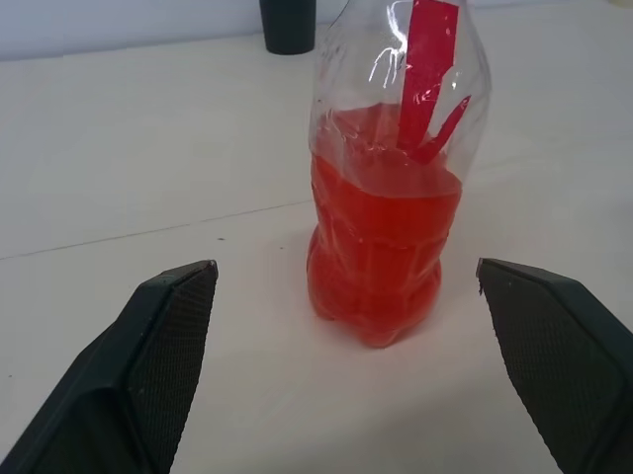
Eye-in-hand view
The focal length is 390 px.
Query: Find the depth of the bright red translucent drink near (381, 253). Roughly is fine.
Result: Roughly 13 cm from the viewpoint.
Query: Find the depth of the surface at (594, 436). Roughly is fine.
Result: Roughly 6 cm from the viewpoint.
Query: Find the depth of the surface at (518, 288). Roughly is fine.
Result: Roughly 8 cm from the viewpoint.
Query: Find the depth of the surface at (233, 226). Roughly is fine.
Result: Roughly 23 cm from the viewpoint.
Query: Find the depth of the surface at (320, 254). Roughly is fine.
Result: Roughly 16 cm from the viewpoint.
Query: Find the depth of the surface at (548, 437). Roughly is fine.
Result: Roughly 7 cm from the viewpoint.
